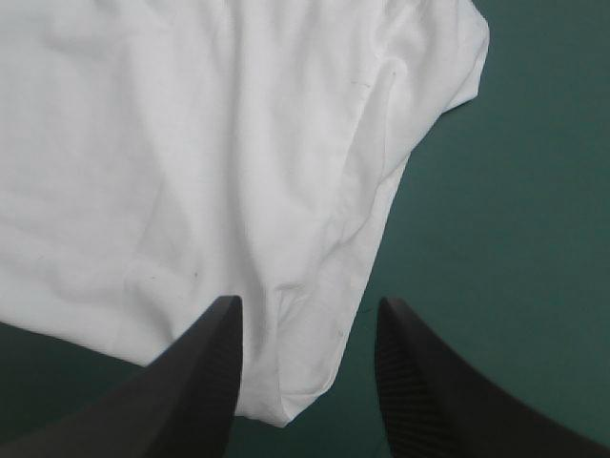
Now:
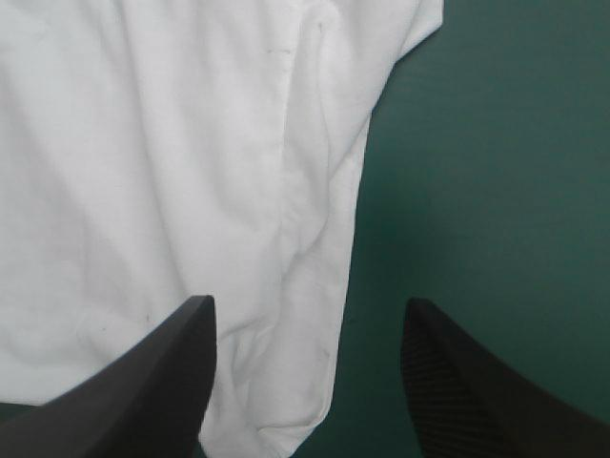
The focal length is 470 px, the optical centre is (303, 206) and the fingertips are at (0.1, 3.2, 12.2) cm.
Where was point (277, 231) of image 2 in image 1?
[328, 219]
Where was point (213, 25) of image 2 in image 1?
[313, 55]
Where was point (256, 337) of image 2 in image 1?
[295, 300]
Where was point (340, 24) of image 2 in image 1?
[407, 77]
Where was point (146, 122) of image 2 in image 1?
[239, 114]
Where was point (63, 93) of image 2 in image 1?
[170, 79]
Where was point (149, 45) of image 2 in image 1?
[256, 58]
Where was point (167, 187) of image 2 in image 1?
[247, 166]
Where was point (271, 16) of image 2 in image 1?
[359, 58]
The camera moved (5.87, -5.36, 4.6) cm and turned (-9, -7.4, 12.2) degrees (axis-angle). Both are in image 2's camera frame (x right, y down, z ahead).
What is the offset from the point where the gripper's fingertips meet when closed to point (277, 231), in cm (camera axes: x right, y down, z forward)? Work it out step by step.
In image 1: (328, 219)
Lens distortion: small
With the camera's turn undone = (328, 219) rotated by (9, 7.4, -12.2) degrees = (384, 133)
Disparity in x = 384 - 277 = 107 px
Pixels from centre = 384 - 303 = 81 px
Depth = (focal length * move right - pixels from centre * move ahead) / disparity = (470 * 5.87 - 81 * 4.6) / 107 = (2758.9 - 372.6) / 107 = 2386.3 / 107 = 22.3 cm
Right of the camera = (x - centre x) * depth / focal length = (277 - 303) * 22.3 / 470 = -1.2 cm
Down from the camera = (y - centre y) * depth / focal length = (231 - 206) * 22.3 / 470 = 1.2 cm
Offset = (right, down, depth) - fingertips = (-1.2, 1.2, 22.3) - (0.1, 3.2, 12.2) = (-1.3, -2.0, 10.1) cm
Between the fingers? no
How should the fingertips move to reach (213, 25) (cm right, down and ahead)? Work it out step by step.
In image 1: (313, 55)
Lens distortion: small
With the camera's turn undone = (313, 55) rotated by (9, 7.4, -12.2) degrees = (334, -38)
Disparity in x = 334 - 213 = 121 px
Pixels from centre = 334 - 303 = 31 px
Depth = (focal length * move right - pixels from centre * move ahead) / disparity = (470 * 5.87 - 31 * 4.6) / 121 = (2758.9 - 142.6) / 121 = 2616.3 / 121 = 21.6 cm
Right of the camera = (x - centre x) * depth / focal length = (213 - 303) * 21.6 / 470 = -4.1 cm
Down from the camera = (y - centre y) * depth / focal length = (25 - 206) * 21.6 / 470 = -8.3 cm
Offset = (right, down, depth) - fingertips = (-4.1, -8.3, 21.6) - (0.1, 3.2, 12.2) = (-4.2, -11.5, 9.4) cm
Between the fingers? no
